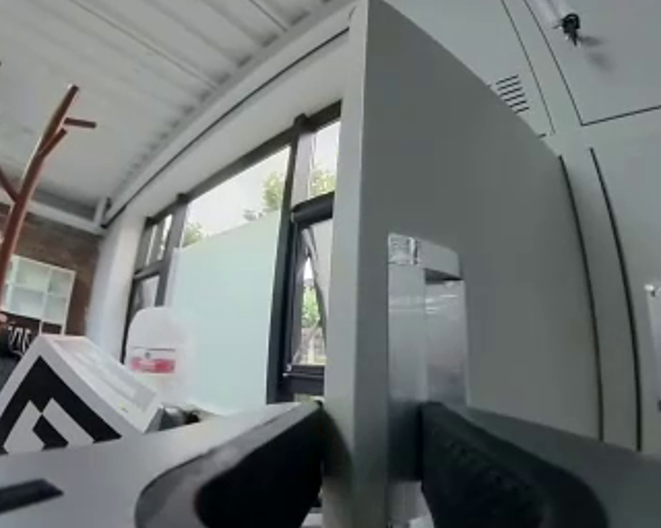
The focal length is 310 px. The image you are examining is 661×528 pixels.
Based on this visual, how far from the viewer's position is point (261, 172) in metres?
2.154

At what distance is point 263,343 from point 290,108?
4.577 feet

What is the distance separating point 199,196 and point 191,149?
0.569m

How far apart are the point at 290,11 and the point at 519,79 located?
172.0 cm

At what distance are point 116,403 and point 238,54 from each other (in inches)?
87.01

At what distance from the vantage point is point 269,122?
1941 millimetres

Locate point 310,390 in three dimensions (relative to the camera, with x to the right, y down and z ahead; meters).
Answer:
(-0.095, 0.567, 1.355)

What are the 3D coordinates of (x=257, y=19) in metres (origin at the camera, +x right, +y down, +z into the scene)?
(-0.460, -1.396, 1.509)

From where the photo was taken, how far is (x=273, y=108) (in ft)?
5.964

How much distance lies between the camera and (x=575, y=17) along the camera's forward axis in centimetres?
23.4

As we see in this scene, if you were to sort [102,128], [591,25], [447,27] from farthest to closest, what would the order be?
[102,128]
[447,27]
[591,25]

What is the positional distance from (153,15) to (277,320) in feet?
6.215

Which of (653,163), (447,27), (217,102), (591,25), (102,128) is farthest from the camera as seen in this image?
(102,128)

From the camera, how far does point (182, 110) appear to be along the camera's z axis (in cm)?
224.4

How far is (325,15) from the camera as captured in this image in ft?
4.407

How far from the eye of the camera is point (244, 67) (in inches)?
70.61

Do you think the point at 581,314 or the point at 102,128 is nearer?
the point at 581,314

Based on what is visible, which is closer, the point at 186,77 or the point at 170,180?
the point at 186,77

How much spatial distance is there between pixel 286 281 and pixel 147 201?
2470 millimetres

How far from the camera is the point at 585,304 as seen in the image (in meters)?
0.207

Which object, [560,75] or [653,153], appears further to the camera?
[560,75]

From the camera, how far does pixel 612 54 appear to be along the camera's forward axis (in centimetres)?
22.6

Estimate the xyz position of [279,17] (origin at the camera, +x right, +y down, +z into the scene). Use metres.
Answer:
(-0.325, -1.394, 1.493)
